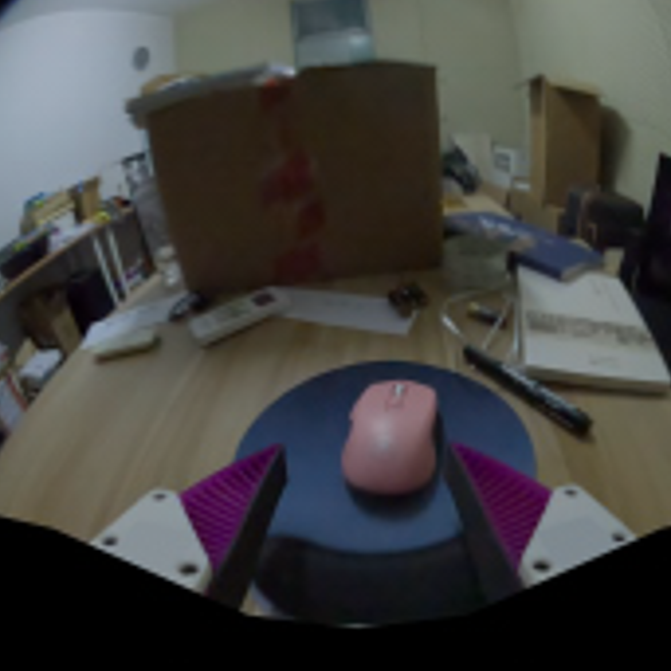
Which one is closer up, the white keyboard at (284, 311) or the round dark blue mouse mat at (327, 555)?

The round dark blue mouse mat.

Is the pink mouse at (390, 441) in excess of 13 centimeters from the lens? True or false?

True.

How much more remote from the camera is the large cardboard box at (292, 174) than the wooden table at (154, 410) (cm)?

About 10.6 centimeters.

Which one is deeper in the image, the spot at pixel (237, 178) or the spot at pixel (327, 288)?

The spot at pixel (327, 288).

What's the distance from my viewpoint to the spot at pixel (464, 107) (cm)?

About 277.9 centimeters.

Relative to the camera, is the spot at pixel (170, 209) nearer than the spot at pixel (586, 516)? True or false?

False.

